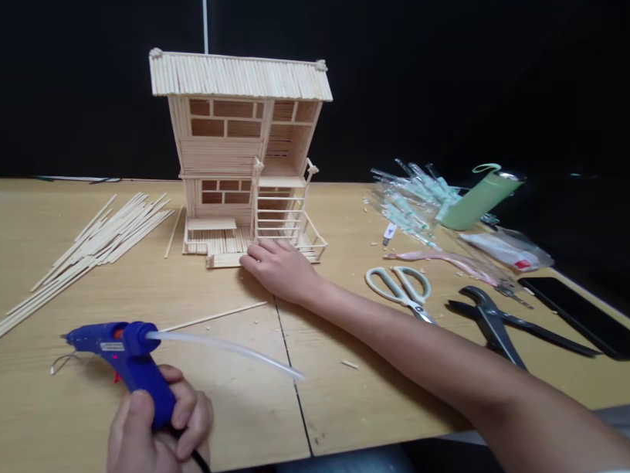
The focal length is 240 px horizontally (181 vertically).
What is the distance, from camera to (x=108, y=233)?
0.375 metres

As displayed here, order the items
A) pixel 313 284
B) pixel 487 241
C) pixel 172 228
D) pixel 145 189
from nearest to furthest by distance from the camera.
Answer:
pixel 313 284 < pixel 172 228 < pixel 145 189 < pixel 487 241

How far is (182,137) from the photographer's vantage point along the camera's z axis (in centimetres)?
29.1

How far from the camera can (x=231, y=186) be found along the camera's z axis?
0.390 meters

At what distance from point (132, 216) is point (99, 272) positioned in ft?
0.575

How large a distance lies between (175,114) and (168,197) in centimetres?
30.9

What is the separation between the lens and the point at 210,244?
41.6 cm

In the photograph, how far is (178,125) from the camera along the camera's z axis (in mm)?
276

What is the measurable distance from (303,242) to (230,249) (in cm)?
14.2

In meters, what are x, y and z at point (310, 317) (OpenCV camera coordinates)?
(-0.008, 0.151, 0.351)

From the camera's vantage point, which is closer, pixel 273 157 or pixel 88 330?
pixel 88 330

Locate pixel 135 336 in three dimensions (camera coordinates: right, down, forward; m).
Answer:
(-0.136, 0.103, 0.161)

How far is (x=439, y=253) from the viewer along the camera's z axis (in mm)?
558

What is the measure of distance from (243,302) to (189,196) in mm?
245

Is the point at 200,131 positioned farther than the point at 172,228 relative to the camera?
No

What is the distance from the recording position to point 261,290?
36.3 centimetres

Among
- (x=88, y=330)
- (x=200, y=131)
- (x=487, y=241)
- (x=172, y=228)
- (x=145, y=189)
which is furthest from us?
(x=487, y=241)

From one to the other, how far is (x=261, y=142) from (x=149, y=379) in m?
0.372

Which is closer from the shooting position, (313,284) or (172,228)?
(313,284)

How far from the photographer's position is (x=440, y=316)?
41.7 cm

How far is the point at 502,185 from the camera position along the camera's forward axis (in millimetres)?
569

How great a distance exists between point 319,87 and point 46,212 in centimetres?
59.3

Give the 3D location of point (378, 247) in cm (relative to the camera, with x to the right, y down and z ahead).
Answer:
(11.8, 2.8, 52.6)
